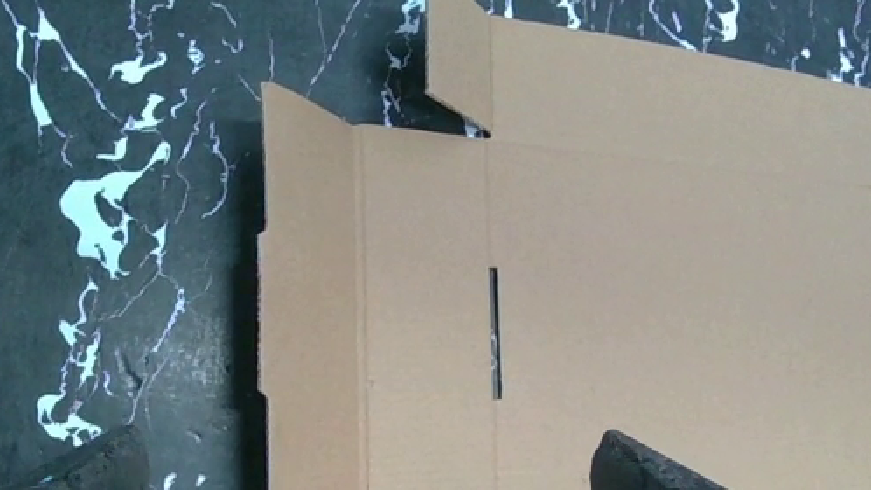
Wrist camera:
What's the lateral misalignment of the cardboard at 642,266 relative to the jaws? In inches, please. Right by 5.2 inches.
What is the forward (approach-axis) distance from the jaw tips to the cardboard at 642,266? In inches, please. 7.5 inches.
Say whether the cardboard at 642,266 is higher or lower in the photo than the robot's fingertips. Higher.
